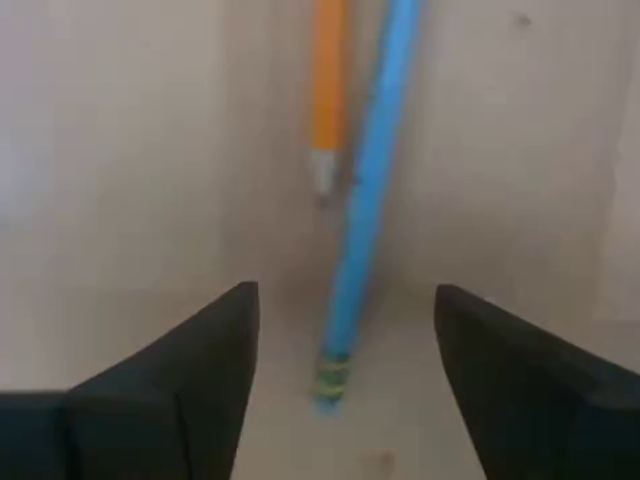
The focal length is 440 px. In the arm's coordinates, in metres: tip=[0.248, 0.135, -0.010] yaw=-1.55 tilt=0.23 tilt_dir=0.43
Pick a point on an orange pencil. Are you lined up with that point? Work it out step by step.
Orange pencil: at (328, 89)
Where the gripper would land: (355, 311)
Offset right in the picture: about -0.007 m
Offset up in the picture: about 0.053 m
Picture right, in the arm's axes = (cos(yaw), sin(yaw)) = (cos(-1.55), sin(-1.55)) = (0.021, -1.000)
Picture up, in the arm's axes = (-sin(yaw), cos(yaw)) = (1.000, 0.021)
Move = offset right * picture right + offset up * picture up = -0.007 * (0.021, -1.000) + 0.053 * (1.000, 0.021) = (0.053, 0.008) m
Target = tip + move = (0.248, 0.135) + (0.053, 0.008) = (0.301, 0.143) m
Length of the move = sqrt(0.053^2 + 0.008^2) = 0.054 m
Lined up (within 0.02 m)? 0.054 >= 0.02, so no
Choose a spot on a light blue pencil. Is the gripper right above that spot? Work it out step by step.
Light blue pencil: at (369, 198)
Where the gripper would land: (355, 311)
Offset right in the picture: about 0.003 m
Offset up in the picture: about 0.028 m
Picture right, in the arm's axes = (cos(yaw), sin(yaw)) = (cos(-1.55), sin(-1.55)) = (0.021, -1.000)
Picture up, in the arm's axes = (-sin(yaw), cos(yaw)) = (1.000, 0.021)
Move = offset right * picture right + offset up * picture up = 0.003 * (0.021, -1.000) + 0.028 * (1.000, 0.021) = (0.028, -0.002) m
Target = tip + move = (0.248, 0.135) + (0.028, -0.002) = (0.276, 0.133) m
Length of the move = sqrt(0.028^2 + (-0.002)^2) = 0.028 m
Lined up (within 0.02 m)? 0.028 >= 0.02, so no
